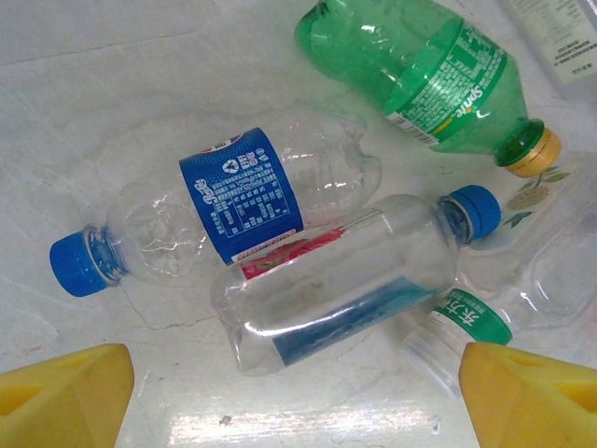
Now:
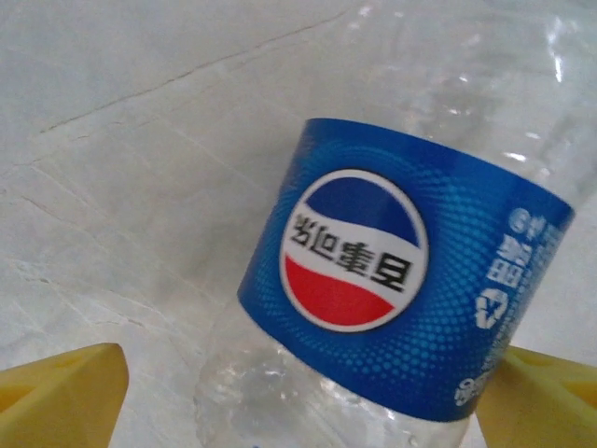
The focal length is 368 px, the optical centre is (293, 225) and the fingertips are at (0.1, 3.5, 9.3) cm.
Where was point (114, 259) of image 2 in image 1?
[40, 143]
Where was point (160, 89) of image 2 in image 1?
[84, 52]
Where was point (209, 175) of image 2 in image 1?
[106, 102]
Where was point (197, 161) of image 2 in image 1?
[100, 93]
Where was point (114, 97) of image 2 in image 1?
[55, 52]
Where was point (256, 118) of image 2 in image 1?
[137, 75]
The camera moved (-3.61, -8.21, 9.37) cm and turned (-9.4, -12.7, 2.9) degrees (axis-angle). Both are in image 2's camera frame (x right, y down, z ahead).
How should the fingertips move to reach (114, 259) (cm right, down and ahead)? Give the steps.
Same point in image 1: (40, 143)
Lens distortion: small
Corrected for the turn = (40, 143) rotated by (9.4, 12.7, -2.9) degrees = (133, 101)
Disparity in y = 101 - 259 = -158 px
Pixels from centre = 101 - 225 = -124 px
Depth = (focal length * move down - pixels from centre * move ahead) / disparity = (368 * (-8.21) - (-124) * 9.37) / (-158) = (-3021.28 - (-1161.88)) / (-158) = -1859.4 / (-158) = 11.8 cm
Right of the camera = (x - centre x) * depth / focal length = (114 - 293) * 11.8 / 368 = -5.7 cm
Down from the camera = (y - centre y) * depth / focal length = (259 - 225) * 11.8 / 368 = 1.1 cm
Offset = (right, down, depth) - fingertips = (-5.7, 1.1, 11.8) - (0.1, 3.5, 9.3) = (-5.8, -2.4, 2.5) cm
Between the fingers? no
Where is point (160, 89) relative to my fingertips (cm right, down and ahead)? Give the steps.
Same point in image 1: (84, 52)
Lens distortion: small
Corrected for the turn = (84, 52) rotated by (9.4, 12.7, -2.9) degrees = (159, 3)
Disparity in y = 3 - 89 = -86 px
Pixels from centre = 3 - 225 = -222 px
Depth = (focal length * move down - pixels from centre * move ahead) / disparity = (368 * (-8.21) - (-222) * 9.37) / (-86) = (-3021.28 - (-2080.14)) / (-86) = -941.14 / (-86) = 10.9 cm
Right of the camera = (x - centre x) * depth / focal length = (160 - 293) * 10.9 / 368 = -3.9 cm
Down from the camera = (y - centre y) * depth / focal length = (89 - 225) * 10.9 / 368 = -4.0 cm
Offset = (right, down, depth) - fingertips = (-3.9, -4.0, 10.9) - (0.1, 3.5, 9.3) = (-4.0, -7.5, 1.6) cm
Between the fingers? no
